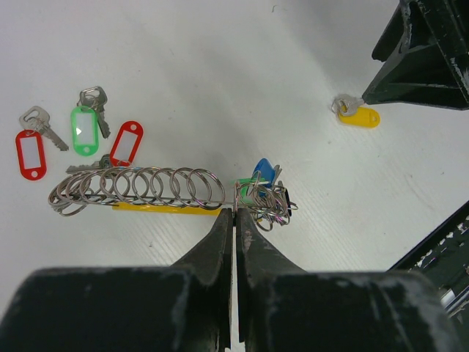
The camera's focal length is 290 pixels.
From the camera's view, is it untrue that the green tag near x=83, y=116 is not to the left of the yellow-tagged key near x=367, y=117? yes
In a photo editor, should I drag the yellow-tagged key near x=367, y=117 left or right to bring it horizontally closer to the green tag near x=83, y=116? left
